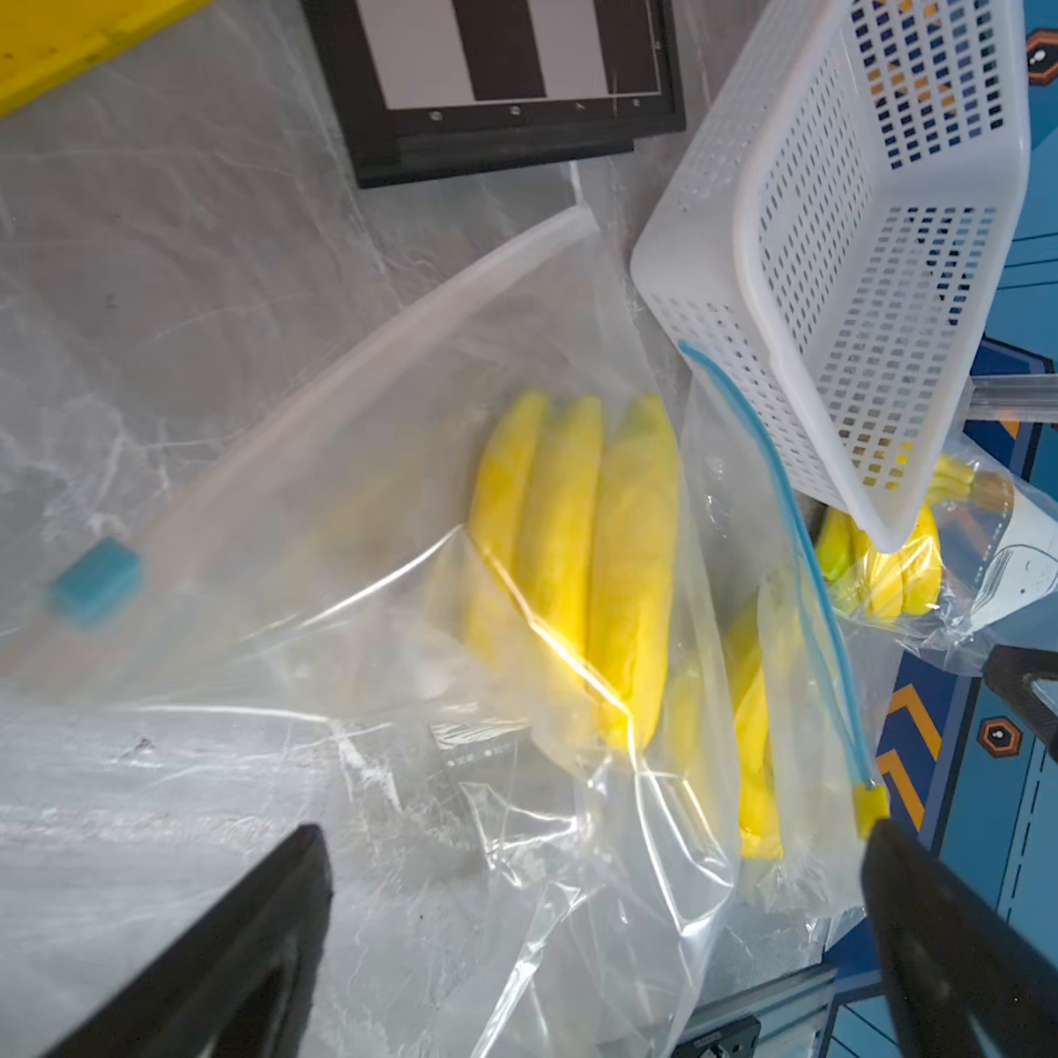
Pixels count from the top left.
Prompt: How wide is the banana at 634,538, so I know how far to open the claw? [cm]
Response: 3.4 cm

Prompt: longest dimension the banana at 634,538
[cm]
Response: 14.4 cm

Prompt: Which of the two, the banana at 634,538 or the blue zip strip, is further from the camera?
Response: the blue zip strip

